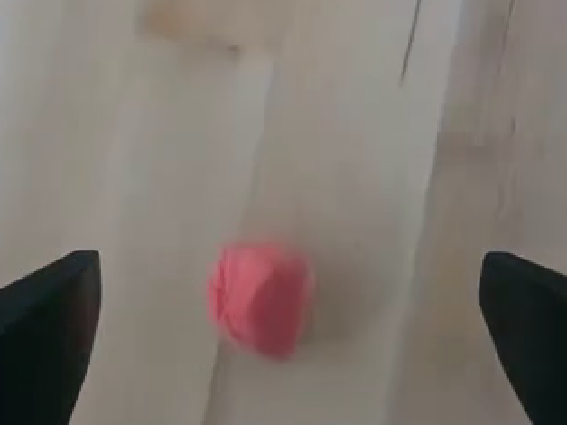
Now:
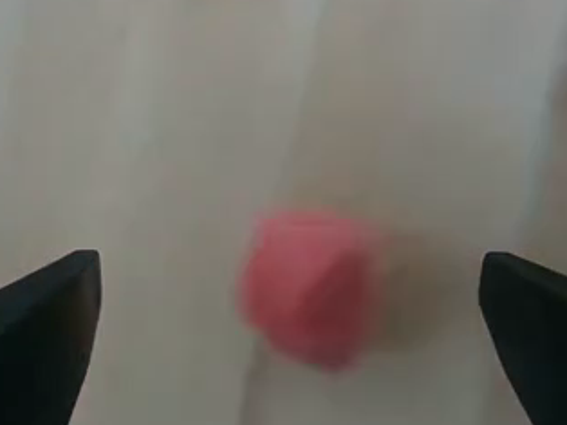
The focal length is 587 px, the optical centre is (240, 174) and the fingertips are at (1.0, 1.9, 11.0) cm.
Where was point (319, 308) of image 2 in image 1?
[267, 312]
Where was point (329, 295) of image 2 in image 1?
[274, 302]
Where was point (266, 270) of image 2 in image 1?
[224, 282]
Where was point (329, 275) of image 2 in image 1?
[273, 287]
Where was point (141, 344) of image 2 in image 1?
[127, 345]
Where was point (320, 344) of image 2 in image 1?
[269, 340]
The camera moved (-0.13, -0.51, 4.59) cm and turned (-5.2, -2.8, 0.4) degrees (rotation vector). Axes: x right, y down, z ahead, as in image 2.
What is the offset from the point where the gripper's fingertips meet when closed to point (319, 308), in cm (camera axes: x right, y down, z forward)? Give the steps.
In image 1: (267, 312)
Lens distortion: small
With the camera's turn undone = (267, 312) rotated by (5.2, 2.8, -0.4) degrees = (296, 257)
Parallax in y = 257 - 308 = -51 px
Pixels from centre = 257 - 174 = 83 px
Depth = (focal length * move down - pixels from centre * move ahead) / parallax = (587 * (-0.51) - 83 * 4.59) / (-51) = (-299.37 - 380.97) / (-51) = -680.34 / (-51) = 13.3 cm
Right of the camera = (x - centre x) * depth / focal length = (319 - 240) * 13.3 / 587 = 1.8 cm
Down from the camera = (y - centre y) * depth / focal length = (308 - 174) * 13.3 / 587 = 3.0 cm
From the fingertips = (right, down, depth) - fingertips = (1.8, 3.0, 13.3) - (1.0, 1.9, 11.0) = (0.8, 1.1, 2.3) cm
Between the fingers? no
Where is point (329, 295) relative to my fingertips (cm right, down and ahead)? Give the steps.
In image 1: (274, 302)
Lens distortion: small
With the camera's turn undone = (274, 302) rotated by (5.2, 2.8, -0.4) degrees = (303, 247)
Parallax in y = 247 - 295 = -48 px
Pixels from centre = 247 - 174 = 73 px
Depth = (focal length * move down - pixels from centre * move ahead) / parallax = (587 * (-0.51) - 73 * 4.59) / (-48) = (-299.37 - 335.07) / (-48) = -634.44 / (-48) = 13.2 cm
Right of the camera = (x - centre x) * depth / focal length = (329 - 240) * 13.2 / 587 = 2.0 cm
Down from the camera = (y - centre y) * depth / focal length = (295 - 174) * 13.2 / 587 = 2.7 cm
From the fingertips = (right, down, depth) - fingertips = (2.0, 2.7, 13.2) - (1.0, 1.9, 11.0) = (1.0, 0.8, 2.2) cm
Between the fingers? no
